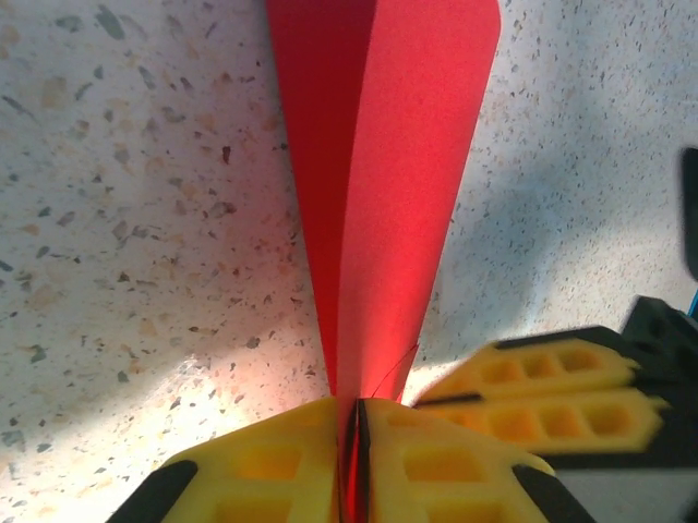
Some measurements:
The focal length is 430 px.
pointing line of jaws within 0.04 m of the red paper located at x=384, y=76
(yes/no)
No

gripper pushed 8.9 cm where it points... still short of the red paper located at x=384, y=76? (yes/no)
No

